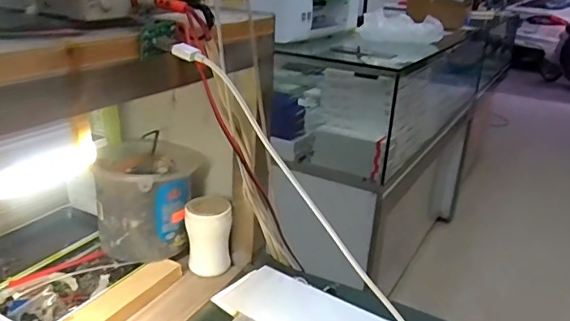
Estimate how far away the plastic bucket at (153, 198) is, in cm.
61.5
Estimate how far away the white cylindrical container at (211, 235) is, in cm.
59.4
